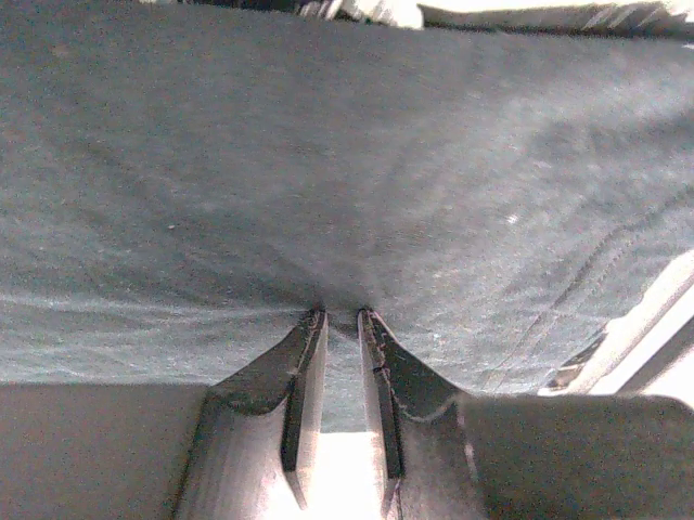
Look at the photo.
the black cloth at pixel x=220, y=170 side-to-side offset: Left 3 cm.
